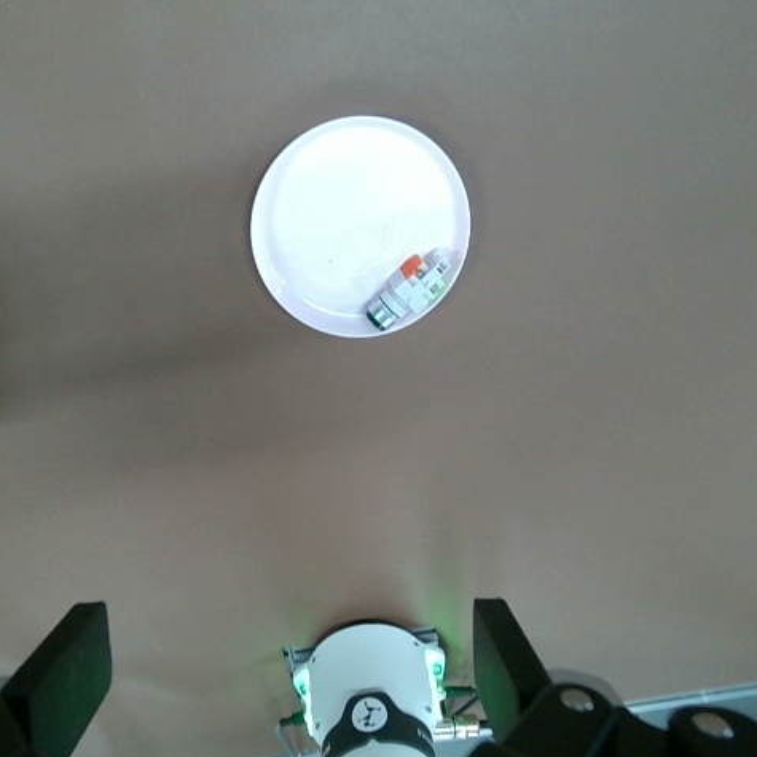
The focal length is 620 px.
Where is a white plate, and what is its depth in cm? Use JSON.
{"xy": [362, 195], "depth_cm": 52.0}
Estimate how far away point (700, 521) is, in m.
0.691
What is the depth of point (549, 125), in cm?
50.2
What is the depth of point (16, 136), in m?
0.489
